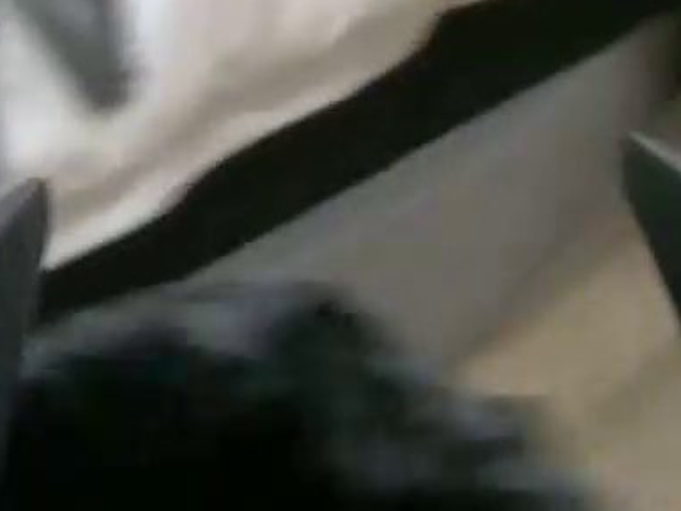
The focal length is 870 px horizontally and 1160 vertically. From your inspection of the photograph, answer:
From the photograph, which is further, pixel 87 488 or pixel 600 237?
pixel 600 237

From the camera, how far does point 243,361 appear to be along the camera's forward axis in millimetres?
251

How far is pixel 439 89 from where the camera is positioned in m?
0.84

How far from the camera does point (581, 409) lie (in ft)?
2.93

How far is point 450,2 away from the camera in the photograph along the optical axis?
757 mm

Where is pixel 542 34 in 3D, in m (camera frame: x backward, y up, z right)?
(-0.931, 0.178, 0.212)

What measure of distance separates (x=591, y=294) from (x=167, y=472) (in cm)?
84.2

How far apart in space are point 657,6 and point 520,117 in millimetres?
267

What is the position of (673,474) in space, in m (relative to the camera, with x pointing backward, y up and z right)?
(-0.830, -0.144, 0.295)

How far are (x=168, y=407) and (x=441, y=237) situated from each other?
64.2 centimetres

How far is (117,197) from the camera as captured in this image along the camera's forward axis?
584 mm

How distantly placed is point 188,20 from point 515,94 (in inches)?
18.31

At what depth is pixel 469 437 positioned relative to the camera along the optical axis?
0.801 feet

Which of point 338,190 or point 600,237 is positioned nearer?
point 338,190

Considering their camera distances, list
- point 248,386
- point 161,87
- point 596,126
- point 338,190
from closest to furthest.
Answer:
1. point 248,386
2. point 161,87
3. point 338,190
4. point 596,126

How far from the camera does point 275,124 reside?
685 mm

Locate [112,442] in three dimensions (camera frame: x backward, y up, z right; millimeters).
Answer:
(-253, -40, -66)

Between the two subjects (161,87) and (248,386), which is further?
(161,87)

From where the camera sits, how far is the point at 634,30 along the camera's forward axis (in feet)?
3.51

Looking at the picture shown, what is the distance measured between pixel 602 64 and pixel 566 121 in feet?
0.30

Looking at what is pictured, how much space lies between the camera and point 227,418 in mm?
249

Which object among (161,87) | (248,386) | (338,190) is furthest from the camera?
(338,190)

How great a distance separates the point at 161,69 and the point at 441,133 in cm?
37.5
